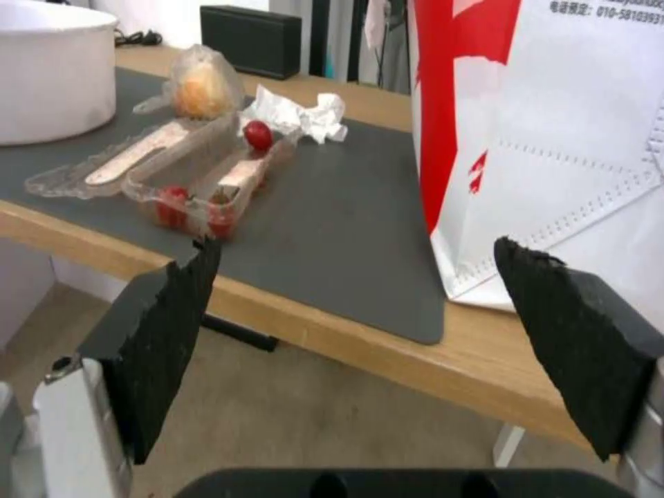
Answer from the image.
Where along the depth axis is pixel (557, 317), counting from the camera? Maybe 9.5 centimeters.
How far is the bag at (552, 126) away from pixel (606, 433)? 17.6 centimeters or so.
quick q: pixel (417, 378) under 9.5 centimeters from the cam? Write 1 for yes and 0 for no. 0
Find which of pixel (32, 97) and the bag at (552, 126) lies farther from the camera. Farther: pixel (32, 97)
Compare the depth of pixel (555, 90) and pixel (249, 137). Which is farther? Pixel (249, 137), I'd say.
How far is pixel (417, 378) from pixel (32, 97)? Roughly 43.7 centimeters in a straight line.
